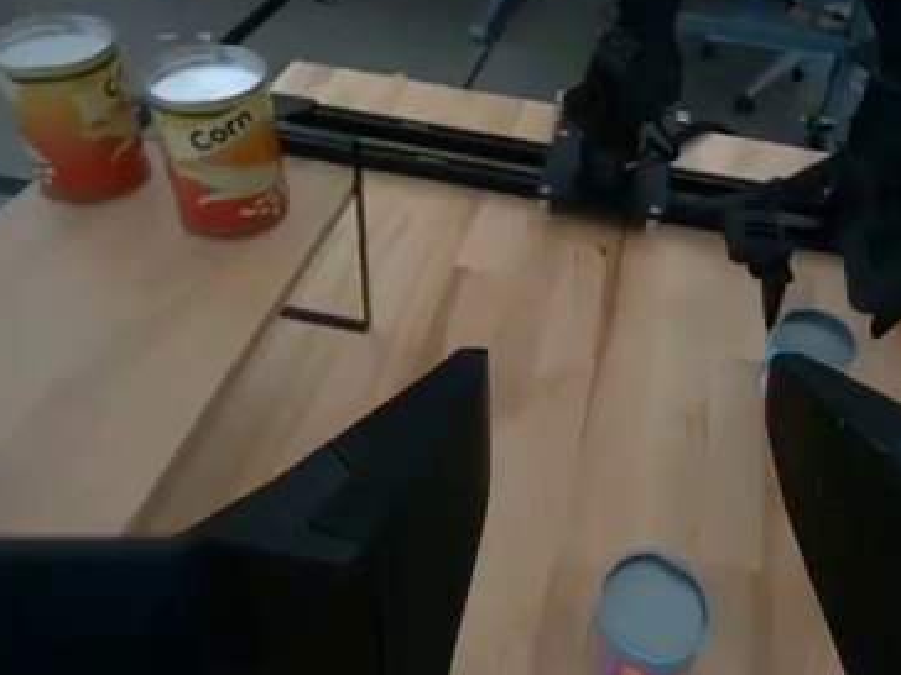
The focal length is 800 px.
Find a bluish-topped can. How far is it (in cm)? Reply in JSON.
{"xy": [652, 616], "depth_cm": 44.4}
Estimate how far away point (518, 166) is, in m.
0.84
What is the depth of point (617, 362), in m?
0.66
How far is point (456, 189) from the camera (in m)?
0.82
